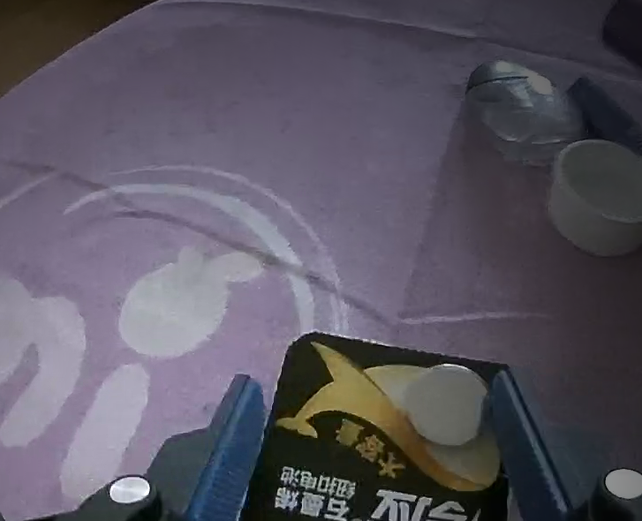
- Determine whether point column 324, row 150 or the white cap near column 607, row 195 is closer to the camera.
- the white cap near column 607, row 195
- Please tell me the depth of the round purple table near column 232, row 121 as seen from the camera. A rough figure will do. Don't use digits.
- twenty centimetres
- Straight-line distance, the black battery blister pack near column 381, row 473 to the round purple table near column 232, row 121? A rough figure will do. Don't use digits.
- fourteen centimetres
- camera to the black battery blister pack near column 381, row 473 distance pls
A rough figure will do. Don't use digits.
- eleven centimetres
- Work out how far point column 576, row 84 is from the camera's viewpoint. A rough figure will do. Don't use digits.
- nineteen centimetres
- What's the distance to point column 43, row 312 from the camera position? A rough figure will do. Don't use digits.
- sixteen centimetres
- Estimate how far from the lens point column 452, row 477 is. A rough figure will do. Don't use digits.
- eleven centimetres
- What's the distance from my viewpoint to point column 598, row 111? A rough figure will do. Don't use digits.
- eighteen centimetres
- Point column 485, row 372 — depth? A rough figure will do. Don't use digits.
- twelve centimetres
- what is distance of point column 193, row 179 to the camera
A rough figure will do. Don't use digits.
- eighteen centimetres
